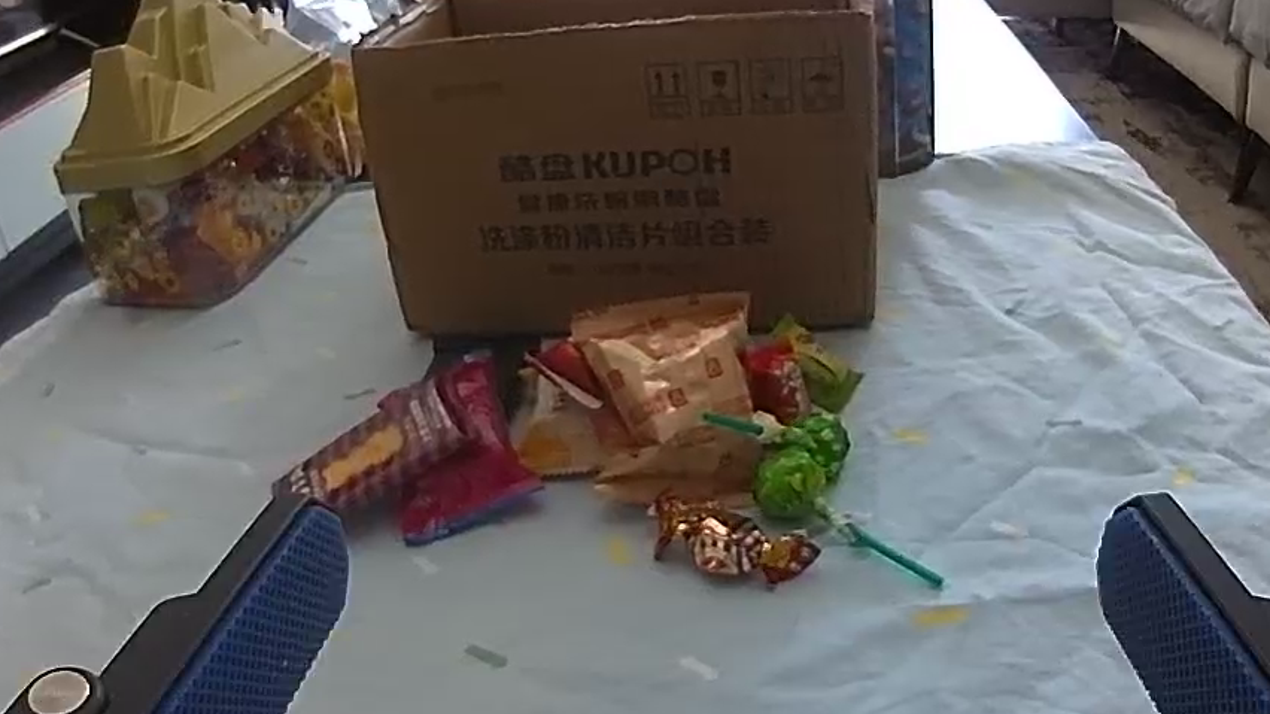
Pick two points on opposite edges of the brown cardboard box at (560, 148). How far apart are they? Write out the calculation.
True size ≈ 22.6 cm
Endpoints: (369, 153), (874, 142)
Size in pixels = √((874 − 369)² + (153 − 142)²) = 505 px
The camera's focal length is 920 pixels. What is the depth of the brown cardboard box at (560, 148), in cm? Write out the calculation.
Distance from the camera = focal length × true size ÷ size in pixels = 920 × 22.6 ÷ 505 = 41.2 cm
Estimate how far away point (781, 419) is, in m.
0.34
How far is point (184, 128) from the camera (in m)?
0.47
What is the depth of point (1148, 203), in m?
0.51
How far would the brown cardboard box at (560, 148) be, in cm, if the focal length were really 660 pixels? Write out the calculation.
Distance from the camera = focal length × true size ÷ size in pixels = 660 × 22.6 ÷ 505 = 29.5 cm
